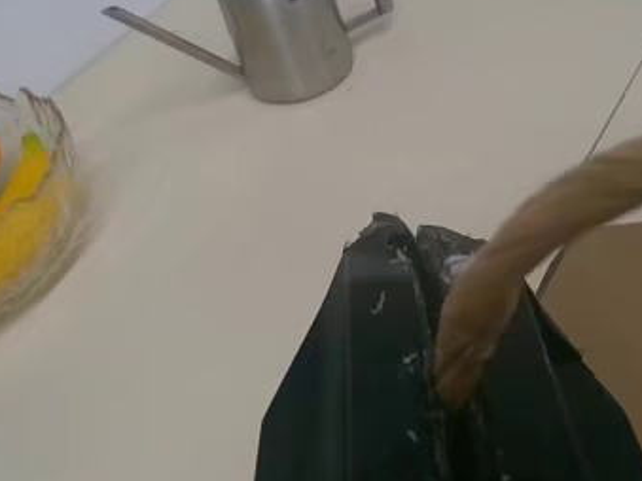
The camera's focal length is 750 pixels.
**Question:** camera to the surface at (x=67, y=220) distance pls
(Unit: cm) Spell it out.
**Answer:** Forty-two centimetres.

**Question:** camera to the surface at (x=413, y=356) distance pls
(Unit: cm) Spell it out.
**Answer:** Six centimetres.

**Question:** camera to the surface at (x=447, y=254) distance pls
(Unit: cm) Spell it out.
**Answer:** Eight centimetres.

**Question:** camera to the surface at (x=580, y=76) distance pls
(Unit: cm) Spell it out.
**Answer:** Forty-three centimetres.

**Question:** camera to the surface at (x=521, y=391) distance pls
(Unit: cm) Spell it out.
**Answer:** Six centimetres.

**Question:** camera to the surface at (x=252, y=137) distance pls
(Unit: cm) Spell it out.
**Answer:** Forty-eight centimetres.

